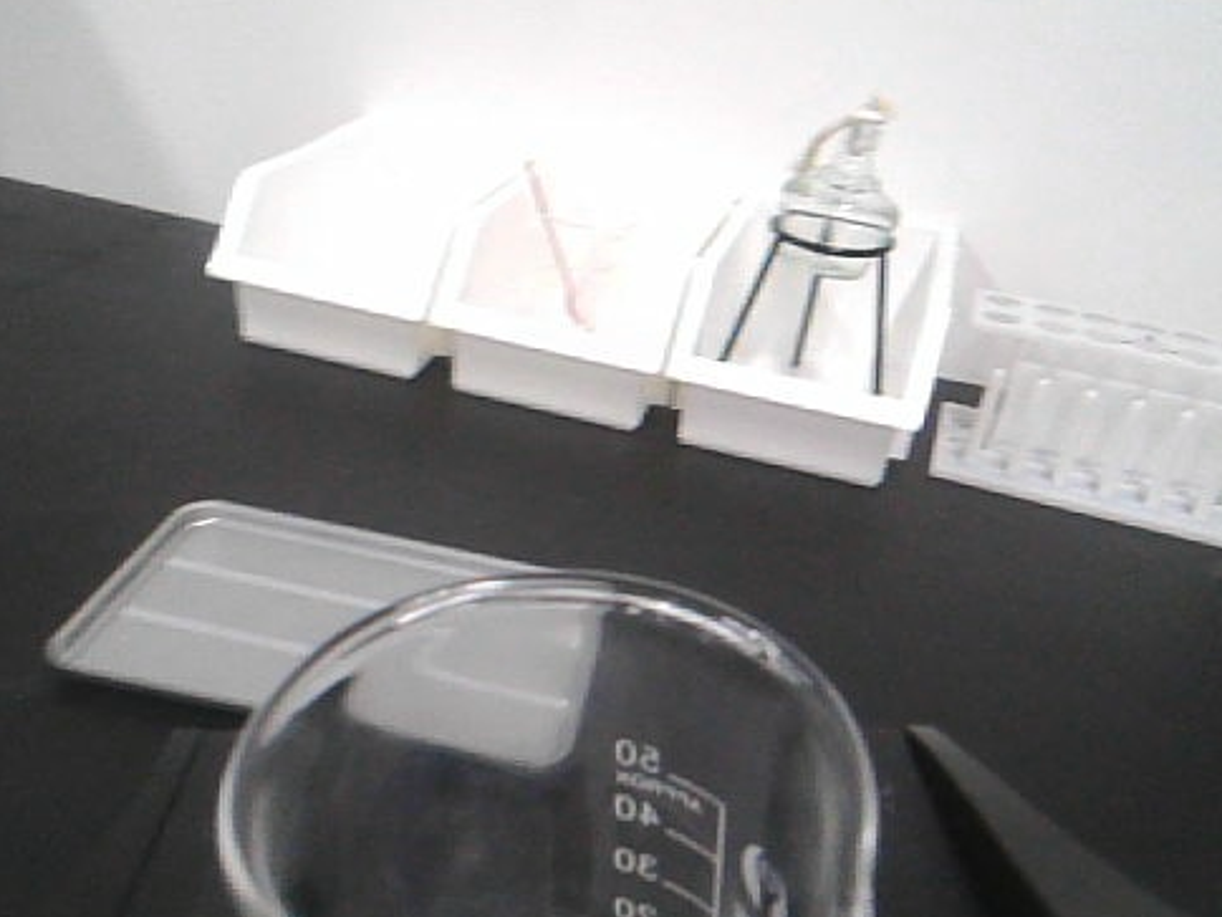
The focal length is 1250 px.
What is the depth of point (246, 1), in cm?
98.9
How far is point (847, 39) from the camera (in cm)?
87.3
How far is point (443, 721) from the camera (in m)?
0.126
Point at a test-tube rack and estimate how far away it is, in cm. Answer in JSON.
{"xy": [1114, 418], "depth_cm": 79.2}
